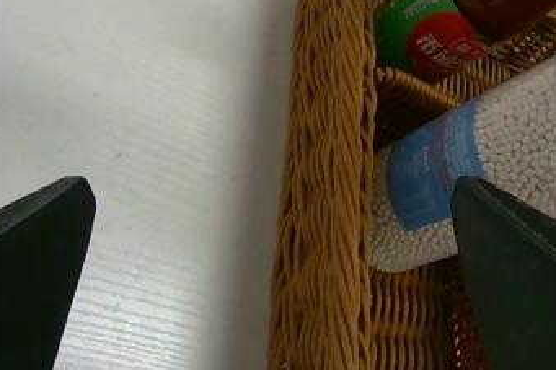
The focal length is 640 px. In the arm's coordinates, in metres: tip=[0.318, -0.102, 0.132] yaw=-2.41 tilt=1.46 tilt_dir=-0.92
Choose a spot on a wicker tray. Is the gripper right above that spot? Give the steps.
Wicker tray: pixel (401, 344)
Spot straight below the gripper: (89, 308)
Gap right in the image ≈ 0.146 m
Gap up in the image ≈ 0.003 m
Image right, in the arm's axes = (cos(yaw), sin(yaw)) = (cos(-2.41), sin(-2.41)) = (-0.744, -0.668)
Image up, in the arm's axes = (-sin(yaw), cos(yaw)) = (0.668, -0.744)
Move = gap right × image right + gap up × image up = 0.146 × (-0.744, -0.668) + 0.003 × (0.668, -0.744) = (-0.107, -0.100) m
New position = tip + move = (0.318, -0.102) + (-0.107, -0.100) = (0.211, -0.202) m
Distance to move = √((-0.107)² + (-0.100)²) = 0.146 m
Lined up (within 0.02 m)? 0.146 ≥ 0.02, so no
